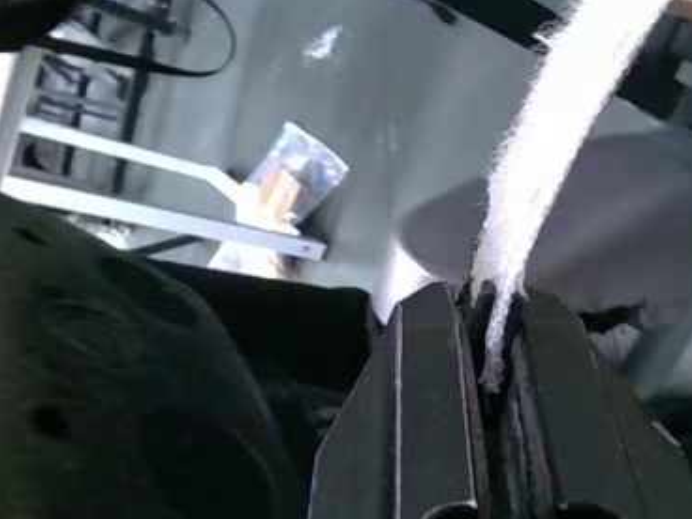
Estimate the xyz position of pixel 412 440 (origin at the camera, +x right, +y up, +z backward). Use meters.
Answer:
(0.006, -0.016, -0.066)

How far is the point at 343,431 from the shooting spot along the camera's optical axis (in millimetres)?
71

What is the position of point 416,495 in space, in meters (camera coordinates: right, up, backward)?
(0.006, -0.020, -0.061)

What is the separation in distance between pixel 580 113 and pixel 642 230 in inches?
11.26

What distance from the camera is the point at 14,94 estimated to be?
127.8 centimetres

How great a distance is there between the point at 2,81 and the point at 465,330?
53.75 inches

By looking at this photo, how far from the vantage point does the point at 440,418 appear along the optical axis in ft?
0.223

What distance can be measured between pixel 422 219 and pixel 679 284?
0.150 m

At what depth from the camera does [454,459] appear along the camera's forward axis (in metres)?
0.064

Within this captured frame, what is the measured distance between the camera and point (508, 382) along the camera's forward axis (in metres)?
0.077

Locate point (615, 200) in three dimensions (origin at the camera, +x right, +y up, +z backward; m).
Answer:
(0.130, 0.029, -0.340)

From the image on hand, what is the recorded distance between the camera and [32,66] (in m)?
1.296

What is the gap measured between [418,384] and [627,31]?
4.4 centimetres

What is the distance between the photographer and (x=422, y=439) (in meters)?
0.066

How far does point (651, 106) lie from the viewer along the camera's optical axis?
0.888 m

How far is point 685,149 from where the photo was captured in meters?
0.370

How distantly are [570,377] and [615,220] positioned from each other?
285 mm
